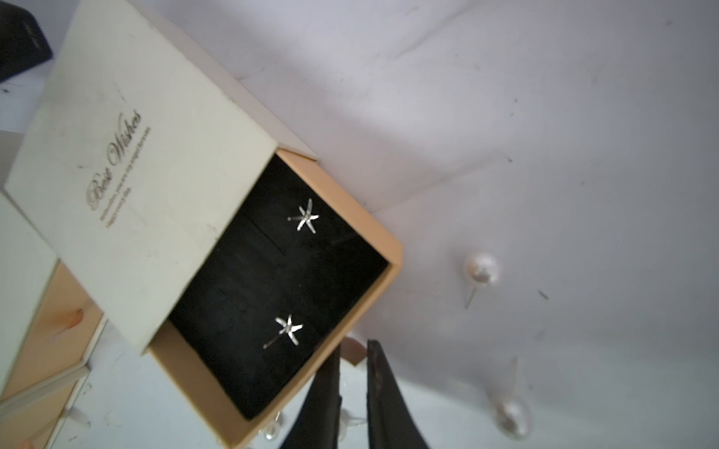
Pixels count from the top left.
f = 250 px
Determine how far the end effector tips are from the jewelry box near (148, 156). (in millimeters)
Looks like 100mm.
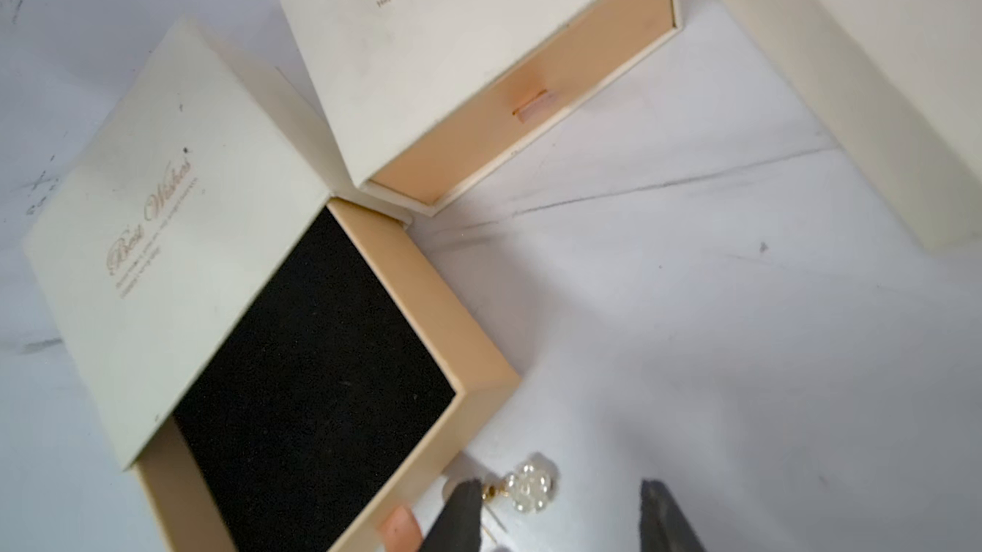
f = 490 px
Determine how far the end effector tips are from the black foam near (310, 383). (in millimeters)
Looks like 84mm.
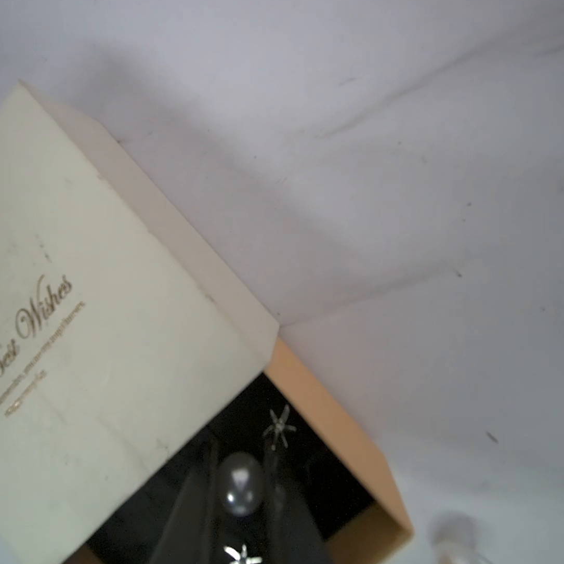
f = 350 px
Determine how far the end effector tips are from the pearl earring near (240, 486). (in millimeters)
Looks like 8mm.
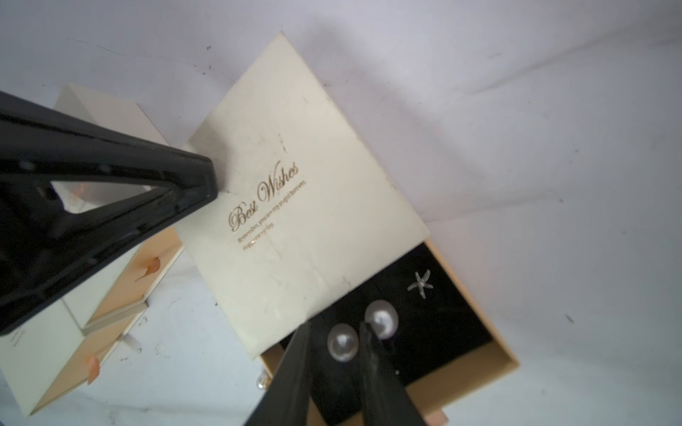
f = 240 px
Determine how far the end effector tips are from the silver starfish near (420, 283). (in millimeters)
Looks like 40mm.
